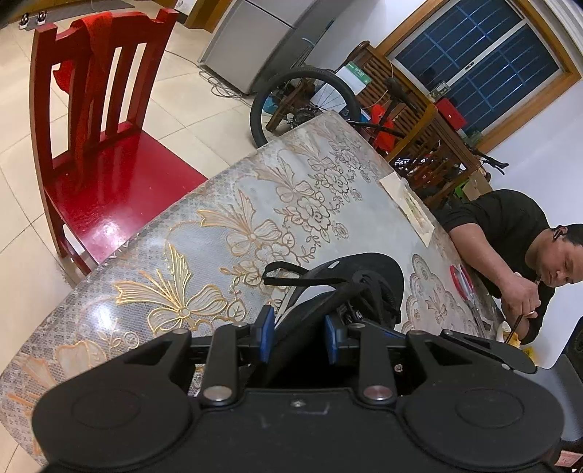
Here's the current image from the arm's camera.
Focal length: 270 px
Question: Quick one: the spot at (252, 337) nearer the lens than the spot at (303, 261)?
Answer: Yep.

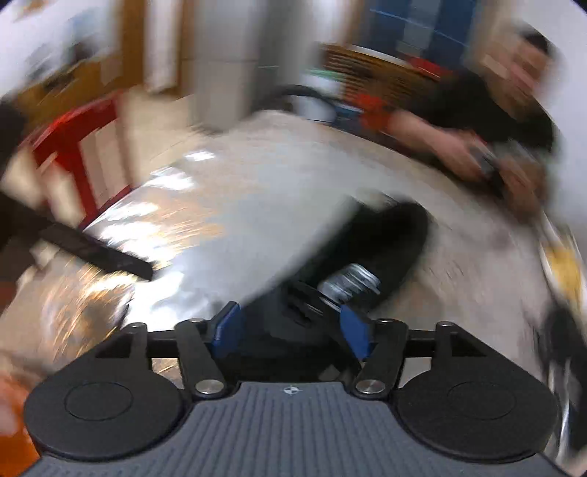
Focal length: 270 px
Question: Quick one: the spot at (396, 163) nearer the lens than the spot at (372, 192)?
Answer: Nope.

